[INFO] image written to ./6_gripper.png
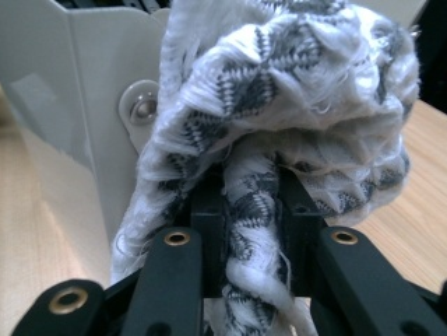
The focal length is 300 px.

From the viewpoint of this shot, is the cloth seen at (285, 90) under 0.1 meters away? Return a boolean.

true

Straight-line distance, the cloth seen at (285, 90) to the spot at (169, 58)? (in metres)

0.029 meters

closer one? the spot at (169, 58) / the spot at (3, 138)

the spot at (169, 58)

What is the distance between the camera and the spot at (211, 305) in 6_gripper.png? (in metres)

0.078 meters

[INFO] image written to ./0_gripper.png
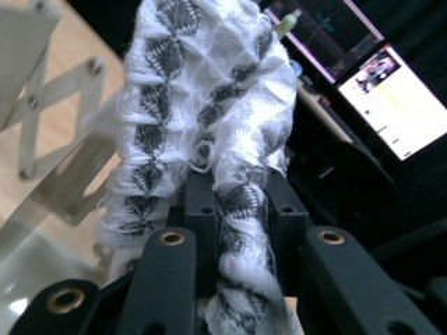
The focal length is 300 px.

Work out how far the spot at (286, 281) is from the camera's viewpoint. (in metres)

0.081 meters

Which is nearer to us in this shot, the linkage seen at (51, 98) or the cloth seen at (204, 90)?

the cloth

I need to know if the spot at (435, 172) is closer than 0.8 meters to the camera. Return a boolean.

false

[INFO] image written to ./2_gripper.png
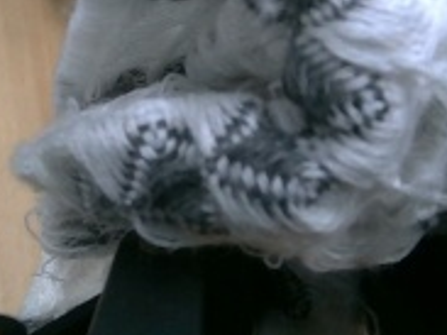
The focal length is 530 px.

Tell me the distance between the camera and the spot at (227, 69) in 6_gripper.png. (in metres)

0.063 meters

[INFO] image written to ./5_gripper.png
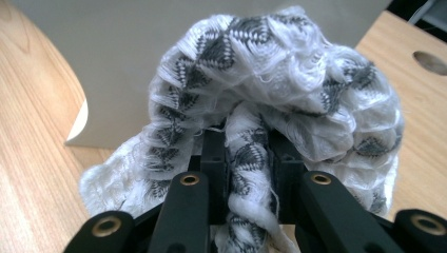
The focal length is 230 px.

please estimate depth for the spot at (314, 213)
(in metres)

0.061 meters

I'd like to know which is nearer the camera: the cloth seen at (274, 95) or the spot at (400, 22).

the cloth seen at (274, 95)

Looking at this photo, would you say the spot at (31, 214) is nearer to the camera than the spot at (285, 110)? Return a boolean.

false

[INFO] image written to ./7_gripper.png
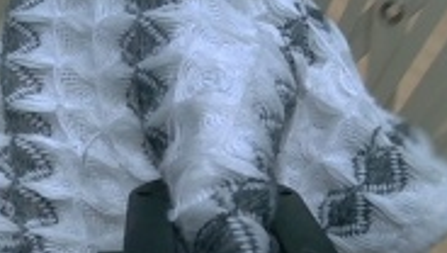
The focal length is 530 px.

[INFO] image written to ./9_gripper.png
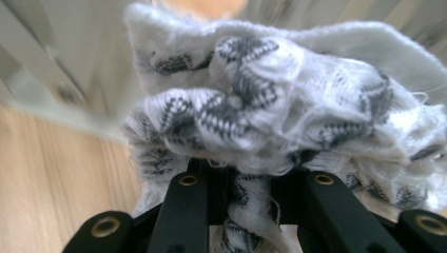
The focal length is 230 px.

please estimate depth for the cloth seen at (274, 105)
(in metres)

0.058 meters

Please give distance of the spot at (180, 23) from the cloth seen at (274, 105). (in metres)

0.033 meters

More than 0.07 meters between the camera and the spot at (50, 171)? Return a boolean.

true

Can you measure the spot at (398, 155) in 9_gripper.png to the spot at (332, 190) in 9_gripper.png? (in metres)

0.025 meters

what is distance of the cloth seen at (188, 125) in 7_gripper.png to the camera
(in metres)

0.094 meters

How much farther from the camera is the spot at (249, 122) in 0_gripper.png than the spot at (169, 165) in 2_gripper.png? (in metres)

0.030 meters

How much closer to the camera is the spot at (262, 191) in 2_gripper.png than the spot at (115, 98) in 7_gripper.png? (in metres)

0.047 meters

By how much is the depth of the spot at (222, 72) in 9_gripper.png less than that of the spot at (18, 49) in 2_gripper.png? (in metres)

0.210 meters

